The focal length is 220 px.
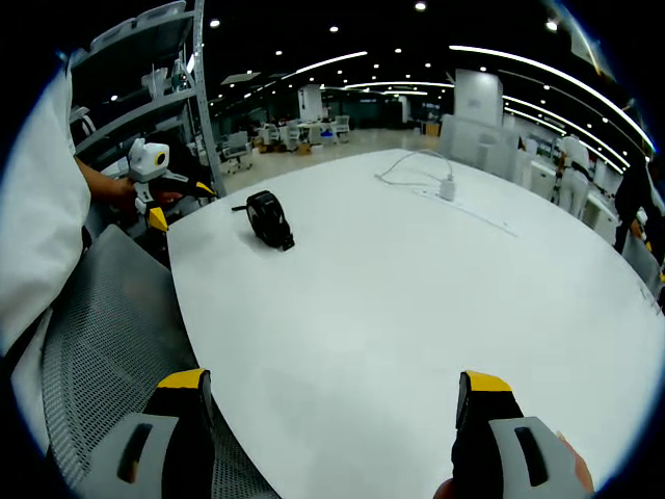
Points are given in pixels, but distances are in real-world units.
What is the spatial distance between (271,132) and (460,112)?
12.822ft

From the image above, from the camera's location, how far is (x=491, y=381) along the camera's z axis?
0.076m

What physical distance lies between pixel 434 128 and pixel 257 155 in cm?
424.3

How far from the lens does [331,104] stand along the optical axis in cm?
440.4

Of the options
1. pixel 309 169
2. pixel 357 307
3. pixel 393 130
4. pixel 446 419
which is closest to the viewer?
pixel 446 419

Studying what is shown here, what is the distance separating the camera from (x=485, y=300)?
0.248 metres

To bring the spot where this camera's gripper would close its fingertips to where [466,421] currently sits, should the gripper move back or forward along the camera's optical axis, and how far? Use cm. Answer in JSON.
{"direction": "back", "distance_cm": 6.7}

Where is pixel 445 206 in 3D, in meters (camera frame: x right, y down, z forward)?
(0.262, -0.137, 0.466)

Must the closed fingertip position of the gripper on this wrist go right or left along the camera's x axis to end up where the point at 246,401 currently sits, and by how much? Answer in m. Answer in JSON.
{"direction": "left", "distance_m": 0.088}

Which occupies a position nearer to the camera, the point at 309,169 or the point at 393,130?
the point at 309,169

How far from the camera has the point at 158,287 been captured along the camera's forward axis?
28.6 cm

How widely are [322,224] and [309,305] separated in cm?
19.3

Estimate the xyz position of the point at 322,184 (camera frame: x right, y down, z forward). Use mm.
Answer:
(-34, -218, 575)

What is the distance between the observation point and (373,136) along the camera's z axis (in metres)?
4.339

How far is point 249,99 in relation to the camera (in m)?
3.877

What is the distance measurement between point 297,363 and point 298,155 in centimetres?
392.5

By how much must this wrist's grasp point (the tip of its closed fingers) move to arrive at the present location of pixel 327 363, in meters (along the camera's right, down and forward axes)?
(-0.011, 0.036, 0.077)

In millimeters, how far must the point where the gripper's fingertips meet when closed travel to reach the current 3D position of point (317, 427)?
86

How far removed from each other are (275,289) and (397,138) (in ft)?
16.786

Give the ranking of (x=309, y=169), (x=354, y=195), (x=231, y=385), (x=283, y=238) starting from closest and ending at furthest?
(x=231, y=385), (x=283, y=238), (x=354, y=195), (x=309, y=169)

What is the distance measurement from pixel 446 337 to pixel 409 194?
397 mm

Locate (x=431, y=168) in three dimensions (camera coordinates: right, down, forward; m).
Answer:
(0.367, -0.361, 0.724)

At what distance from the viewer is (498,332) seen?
208 millimetres

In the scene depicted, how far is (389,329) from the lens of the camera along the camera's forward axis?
9.09 inches

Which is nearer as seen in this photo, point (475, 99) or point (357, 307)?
point (357, 307)

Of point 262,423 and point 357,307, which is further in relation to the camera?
point 357,307

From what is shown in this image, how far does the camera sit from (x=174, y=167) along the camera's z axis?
781 mm
